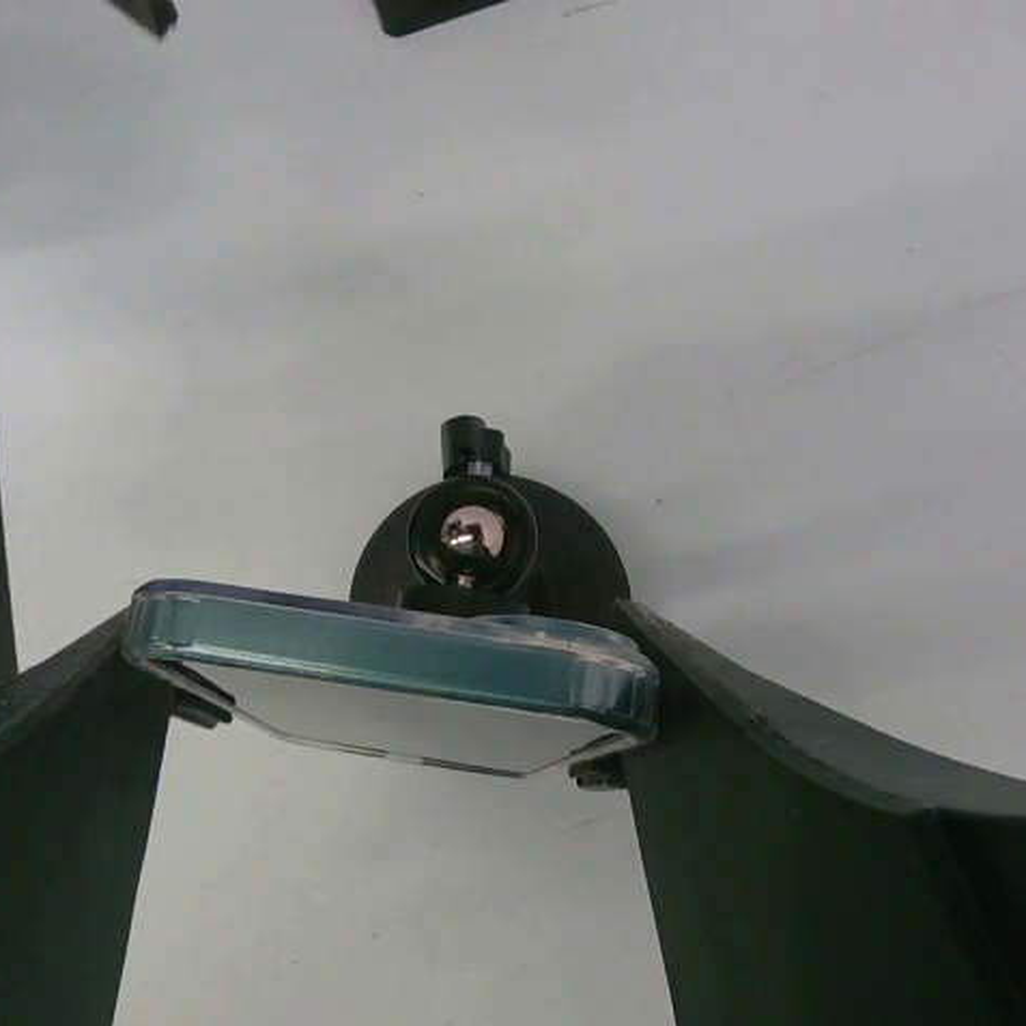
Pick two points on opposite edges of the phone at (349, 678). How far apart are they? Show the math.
Actual size: about 7.1 cm
Opposite edges: (126, 655), (654, 711)
Size in pixels = sqrt((654 - 126)^2 + (711 - 655)^2) = 531 px
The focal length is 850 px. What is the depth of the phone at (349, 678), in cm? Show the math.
Depth = focal length * actual size / size in pixels = 850 * 7.1 / 531 = 11.4 cm
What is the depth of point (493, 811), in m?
0.33
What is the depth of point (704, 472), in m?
0.35
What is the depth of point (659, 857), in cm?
11.8
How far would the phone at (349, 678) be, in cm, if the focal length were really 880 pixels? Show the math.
Depth = focal length * actual size / size in pixels = 880 * 7.1 / 531 = 11.8 cm
